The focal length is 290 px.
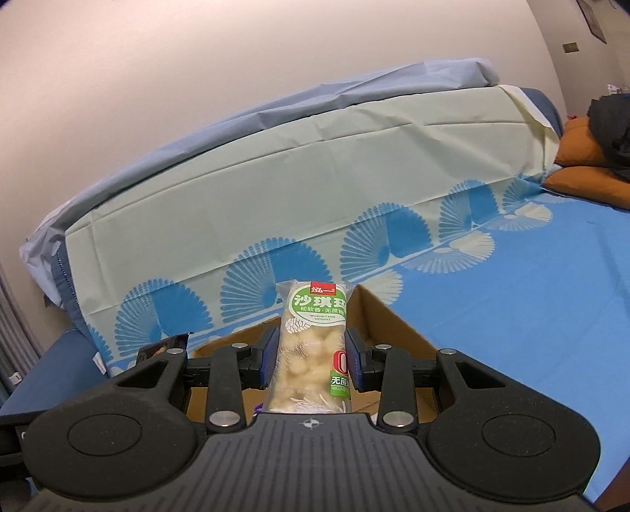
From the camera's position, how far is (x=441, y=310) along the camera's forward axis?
1.642ft

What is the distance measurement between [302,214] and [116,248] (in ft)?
1.509

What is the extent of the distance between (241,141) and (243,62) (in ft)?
0.950

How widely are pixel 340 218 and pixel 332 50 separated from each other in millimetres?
551

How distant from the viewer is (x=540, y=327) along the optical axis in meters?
0.358

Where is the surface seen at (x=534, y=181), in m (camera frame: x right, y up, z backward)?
(0.792, 0.295, -0.798)

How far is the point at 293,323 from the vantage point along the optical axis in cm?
13.2

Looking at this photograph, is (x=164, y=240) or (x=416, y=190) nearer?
(x=164, y=240)

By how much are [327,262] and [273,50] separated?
25.39 inches

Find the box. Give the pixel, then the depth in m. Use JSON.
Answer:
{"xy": [393, 319], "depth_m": 0.343}

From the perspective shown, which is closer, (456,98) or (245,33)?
(245,33)

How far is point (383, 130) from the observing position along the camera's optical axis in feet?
2.289

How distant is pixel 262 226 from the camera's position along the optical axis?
66.2 cm

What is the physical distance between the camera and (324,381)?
0.369 ft

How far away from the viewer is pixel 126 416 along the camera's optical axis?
5.0 cm

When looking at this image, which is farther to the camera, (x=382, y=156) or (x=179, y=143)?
(x=382, y=156)

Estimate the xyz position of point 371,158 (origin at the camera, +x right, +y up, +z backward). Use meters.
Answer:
(0.150, 0.266, -0.697)

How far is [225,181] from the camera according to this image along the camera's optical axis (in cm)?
64.1

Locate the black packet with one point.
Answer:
(163, 348)
